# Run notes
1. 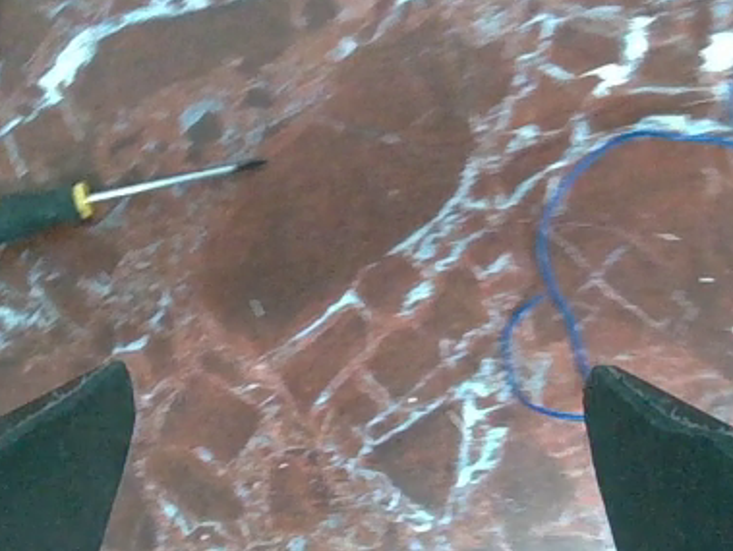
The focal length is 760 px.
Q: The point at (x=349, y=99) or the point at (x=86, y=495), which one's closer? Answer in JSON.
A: {"answer": "point at (x=86, y=495)"}
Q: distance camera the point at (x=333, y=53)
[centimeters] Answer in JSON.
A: {"answer_cm": 33.1}
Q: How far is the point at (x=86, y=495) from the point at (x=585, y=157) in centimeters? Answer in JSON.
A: {"answer_cm": 25.9}
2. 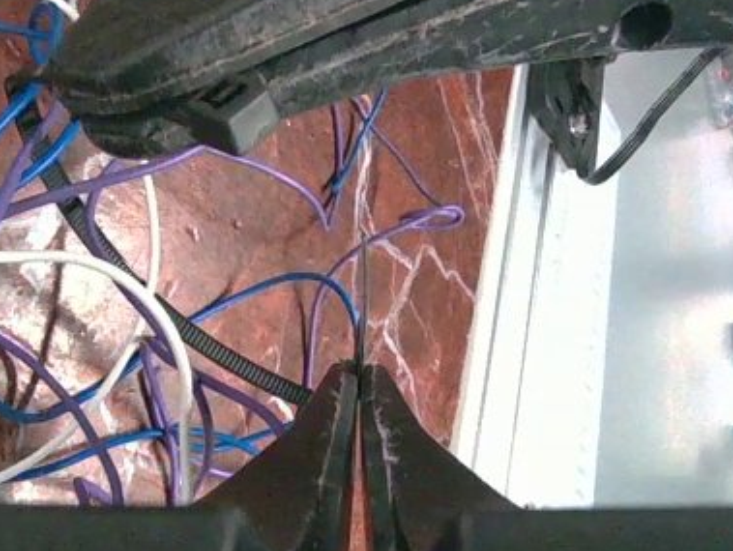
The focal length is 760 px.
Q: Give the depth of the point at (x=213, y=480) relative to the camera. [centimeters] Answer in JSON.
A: {"answer_cm": 18.7}
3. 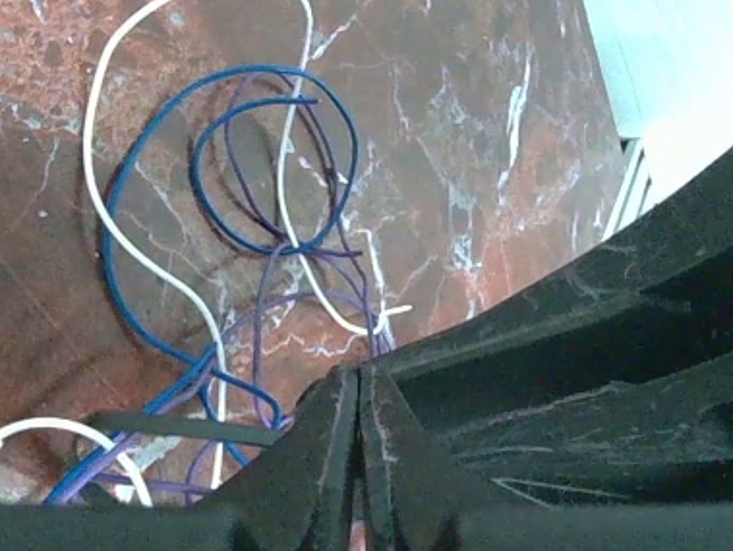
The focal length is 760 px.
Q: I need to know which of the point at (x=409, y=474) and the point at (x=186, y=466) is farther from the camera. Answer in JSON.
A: {"answer": "point at (x=186, y=466)"}
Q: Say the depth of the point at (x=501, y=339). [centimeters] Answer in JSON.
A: {"answer_cm": 14.9}
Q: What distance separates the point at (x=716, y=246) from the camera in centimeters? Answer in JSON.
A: {"answer_cm": 14.0}
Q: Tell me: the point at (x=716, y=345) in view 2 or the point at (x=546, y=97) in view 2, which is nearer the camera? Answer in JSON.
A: {"answer": "point at (x=546, y=97) in view 2"}
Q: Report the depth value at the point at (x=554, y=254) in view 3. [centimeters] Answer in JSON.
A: {"answer_cm": 48.1}
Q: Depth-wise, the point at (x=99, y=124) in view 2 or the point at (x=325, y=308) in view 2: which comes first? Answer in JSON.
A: {"answer": "point at (x=99, y=124) in view 2"}
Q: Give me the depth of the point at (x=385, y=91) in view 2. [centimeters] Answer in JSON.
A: {"answer_cm": 27.3}
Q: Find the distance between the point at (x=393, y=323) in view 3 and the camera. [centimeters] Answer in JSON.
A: {"answer_cm": 31.0}
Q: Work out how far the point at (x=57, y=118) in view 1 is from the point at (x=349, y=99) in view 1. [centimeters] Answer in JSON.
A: {"answer_cm": 12.7}
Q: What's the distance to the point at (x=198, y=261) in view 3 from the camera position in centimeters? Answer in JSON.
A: {"answer_cm": 22.2}
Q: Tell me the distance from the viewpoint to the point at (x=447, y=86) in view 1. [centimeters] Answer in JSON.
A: {"answer_cm": 32.9}
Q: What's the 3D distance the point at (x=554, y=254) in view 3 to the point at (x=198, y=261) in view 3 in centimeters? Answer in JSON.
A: {"answer_cm": 30.8}
